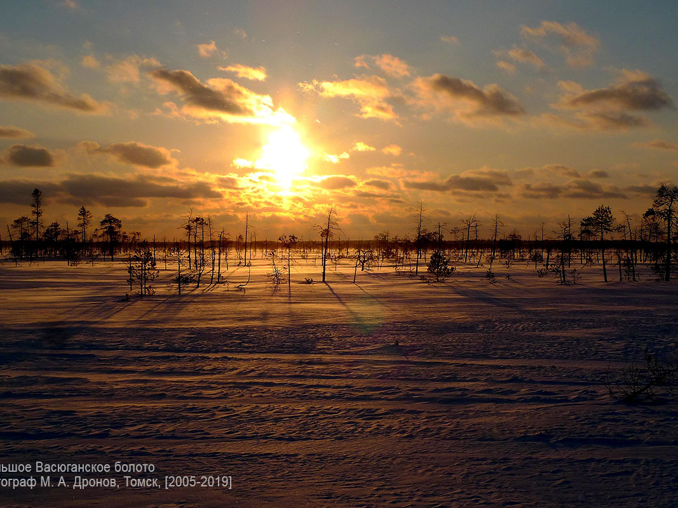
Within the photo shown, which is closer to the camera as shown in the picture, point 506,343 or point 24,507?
point 24,507

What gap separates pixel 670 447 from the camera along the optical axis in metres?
5.93

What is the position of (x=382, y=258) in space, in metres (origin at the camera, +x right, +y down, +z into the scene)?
(5.70, 0.66, 59.95)

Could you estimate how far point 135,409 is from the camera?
7.20m

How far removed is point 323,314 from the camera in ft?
55.6

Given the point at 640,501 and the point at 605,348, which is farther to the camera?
the point at 605,348

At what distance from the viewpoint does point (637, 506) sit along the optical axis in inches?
181

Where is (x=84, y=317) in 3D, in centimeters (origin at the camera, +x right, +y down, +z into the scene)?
(-879, 219, 1561)

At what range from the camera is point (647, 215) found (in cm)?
3103

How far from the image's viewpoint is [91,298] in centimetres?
2099

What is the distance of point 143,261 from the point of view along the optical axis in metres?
24.3

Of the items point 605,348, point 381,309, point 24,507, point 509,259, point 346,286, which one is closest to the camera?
point 24,507

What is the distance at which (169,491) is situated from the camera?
4871 millimetres

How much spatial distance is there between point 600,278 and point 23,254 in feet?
246

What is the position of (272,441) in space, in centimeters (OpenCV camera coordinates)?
(-89, 252, 607)

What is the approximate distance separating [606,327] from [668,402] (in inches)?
279

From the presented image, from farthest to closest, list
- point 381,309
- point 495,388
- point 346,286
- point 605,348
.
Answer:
point 346,286 → point 381,309 → point 605,348 → point 495,388

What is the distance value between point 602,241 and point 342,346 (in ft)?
92.2

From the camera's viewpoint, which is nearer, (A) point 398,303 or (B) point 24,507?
(B) point 24,507

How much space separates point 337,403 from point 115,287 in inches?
897

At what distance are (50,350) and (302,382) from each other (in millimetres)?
6755

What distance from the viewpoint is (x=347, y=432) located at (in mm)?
6363

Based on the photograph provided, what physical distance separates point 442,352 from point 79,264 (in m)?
51.0
